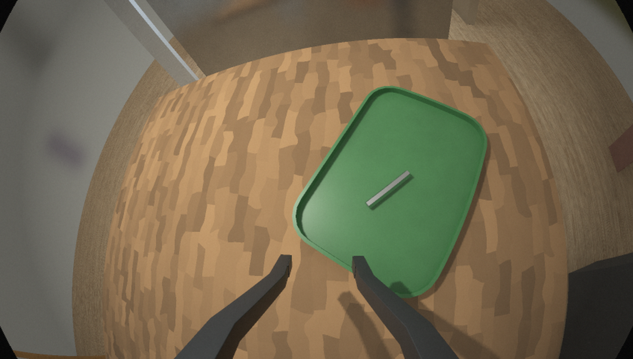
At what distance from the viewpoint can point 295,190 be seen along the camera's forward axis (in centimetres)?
25.6

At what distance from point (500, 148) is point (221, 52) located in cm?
79.7

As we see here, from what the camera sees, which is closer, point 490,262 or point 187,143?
point 490,262

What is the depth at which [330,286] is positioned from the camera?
0.203 metres

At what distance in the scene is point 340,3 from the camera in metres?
0.445

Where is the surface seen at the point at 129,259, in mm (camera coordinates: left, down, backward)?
(364, 155, -291)

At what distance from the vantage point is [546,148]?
85.7 cm

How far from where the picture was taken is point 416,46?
306 mm

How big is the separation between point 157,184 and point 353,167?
357 millimetres

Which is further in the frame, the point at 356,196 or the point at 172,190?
the point at 172,190

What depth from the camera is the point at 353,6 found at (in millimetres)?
450

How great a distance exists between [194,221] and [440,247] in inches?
12.46

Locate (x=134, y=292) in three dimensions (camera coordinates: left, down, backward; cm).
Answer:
(33.3, 20.7, -25.9)

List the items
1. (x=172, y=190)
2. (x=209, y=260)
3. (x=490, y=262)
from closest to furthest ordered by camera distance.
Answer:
(x=490, y=262) < (x=209, y=260) < (x=172, y=190)

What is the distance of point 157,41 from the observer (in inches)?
56.44

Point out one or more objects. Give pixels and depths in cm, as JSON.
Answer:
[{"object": "tray", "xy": [412, 210], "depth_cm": 20.8}]

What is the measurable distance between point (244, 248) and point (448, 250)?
225 millimetres

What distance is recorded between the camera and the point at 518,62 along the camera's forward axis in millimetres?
1146
